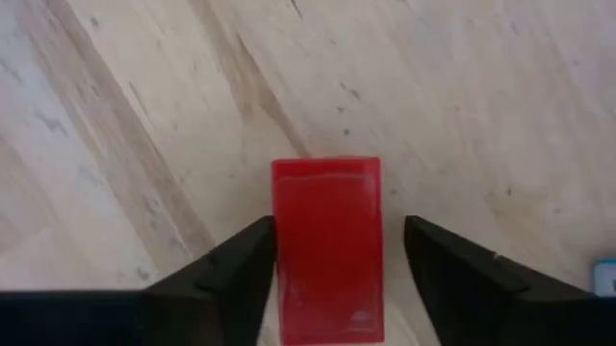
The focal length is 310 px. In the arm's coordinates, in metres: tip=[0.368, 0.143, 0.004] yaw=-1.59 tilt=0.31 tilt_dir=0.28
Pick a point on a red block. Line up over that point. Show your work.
Red block: at (327, 251)
Going straight down, the gripper lands at: (339, 228)
Error right in the picture ≈ -0.004 m
Error up in the picture ≈ -0.006 m
Picture right, in the arm's axes = (cos(yaw), sin(yaw)) = (cos(-1.59), sin(-1.59)) = (-0.019, -1.000)
Picture up, in the arm's axes = (-sin(yaw), cos(yaw)) = (1.000, -0.019)
Move = error right * picture right + error up * picture up = -0.004 * (-0.019, -1.000) + (-0.006) * (1.000, -0.019) = (-0.006, 0.004) m
Goal = tip + move = (0.368, 0.143) + (-0.006, 0.004) = (0.362, 0.147) m
Length of the move = sqrt((-0.006)^2 + 0.004^2) = 0.007 m
Lined up already (within 0.02 m)? 0.007 < 0.02, so yes
